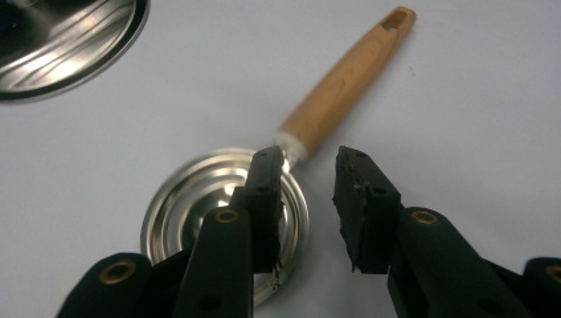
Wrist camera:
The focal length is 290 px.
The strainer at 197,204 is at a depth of 134 millimetres.
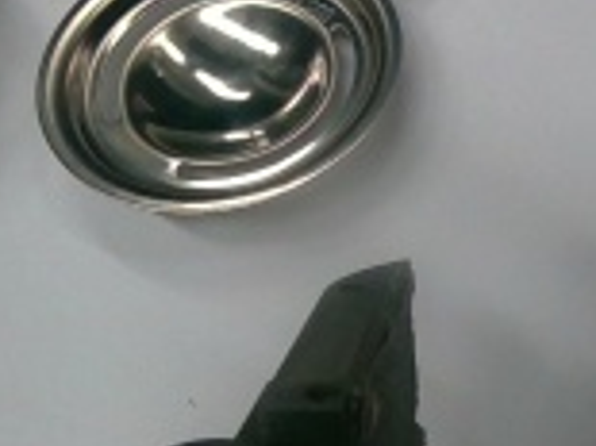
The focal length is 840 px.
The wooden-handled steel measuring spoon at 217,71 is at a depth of 185 millimetres.
